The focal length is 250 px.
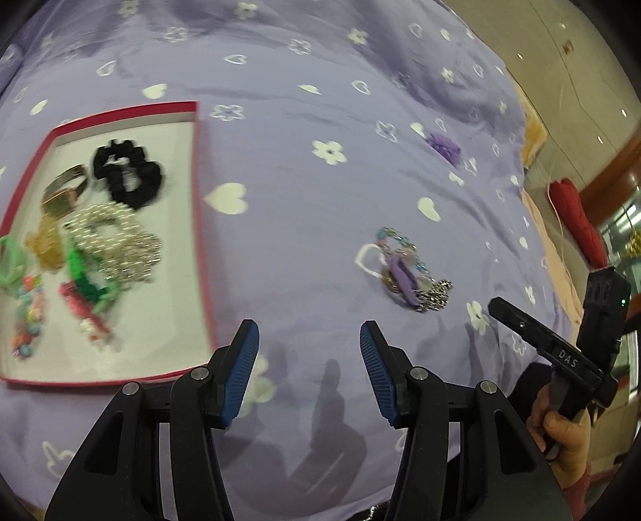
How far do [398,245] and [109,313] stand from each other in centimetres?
25.9

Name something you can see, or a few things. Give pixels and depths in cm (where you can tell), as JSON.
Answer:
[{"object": "red-rimmed white tray", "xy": [196, 240], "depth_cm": 16.5}, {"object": "watch", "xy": [64, 192]}, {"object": "black scrunchie", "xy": [127, 172], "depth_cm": 17.0}]

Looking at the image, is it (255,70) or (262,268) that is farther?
(255,70)

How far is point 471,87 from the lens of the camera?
42.9 cm

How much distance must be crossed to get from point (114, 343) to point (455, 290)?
1.021ft

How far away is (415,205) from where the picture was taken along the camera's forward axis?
0.942ft

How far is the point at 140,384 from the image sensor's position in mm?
64

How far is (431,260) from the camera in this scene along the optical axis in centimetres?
24.9

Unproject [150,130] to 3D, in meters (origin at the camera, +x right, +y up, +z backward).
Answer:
(-0.188, 0.157, -0.217)

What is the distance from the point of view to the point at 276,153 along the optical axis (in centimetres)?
25.0

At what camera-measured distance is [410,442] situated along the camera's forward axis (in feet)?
0.162

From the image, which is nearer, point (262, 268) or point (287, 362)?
point (287, 362)

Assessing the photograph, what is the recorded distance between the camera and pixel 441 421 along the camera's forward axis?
5.2 centimetres

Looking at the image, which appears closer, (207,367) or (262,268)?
(207,367)

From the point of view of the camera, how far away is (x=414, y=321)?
19.6 centimetres

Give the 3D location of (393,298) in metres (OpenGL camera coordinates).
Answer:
(0.072, -0.029, -0.202)

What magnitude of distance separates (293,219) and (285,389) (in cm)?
13.8

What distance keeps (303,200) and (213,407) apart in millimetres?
196
